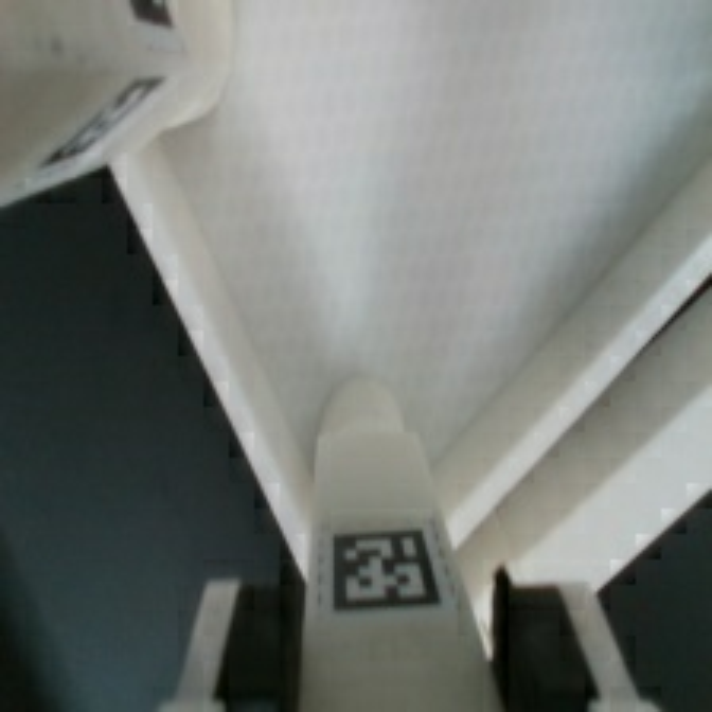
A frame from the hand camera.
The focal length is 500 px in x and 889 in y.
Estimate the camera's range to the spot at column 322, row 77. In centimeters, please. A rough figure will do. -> 17 cm
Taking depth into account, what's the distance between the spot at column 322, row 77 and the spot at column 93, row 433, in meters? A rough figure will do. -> 0.11 m
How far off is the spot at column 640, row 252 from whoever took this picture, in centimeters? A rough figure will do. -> 18 cm
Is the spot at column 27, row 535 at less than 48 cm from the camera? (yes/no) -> yes
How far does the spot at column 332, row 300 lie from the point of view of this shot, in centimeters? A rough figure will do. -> 18 cm
